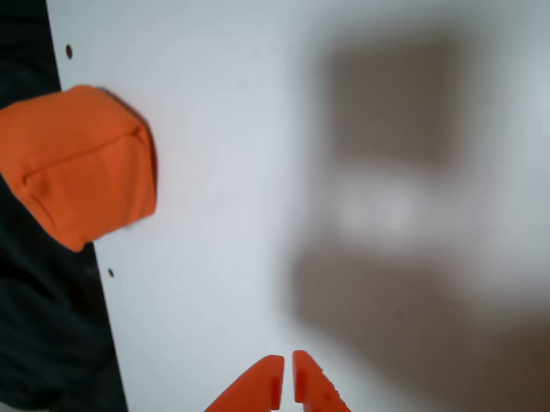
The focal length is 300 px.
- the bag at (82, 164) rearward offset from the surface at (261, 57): 3 centimeters
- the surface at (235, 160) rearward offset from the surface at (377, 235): 2 centimeters
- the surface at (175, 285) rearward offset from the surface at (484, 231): 9 centimeters
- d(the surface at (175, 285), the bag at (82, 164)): 8 centimeters
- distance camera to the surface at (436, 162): 8 centimeters
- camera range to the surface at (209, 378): 19 centimeters
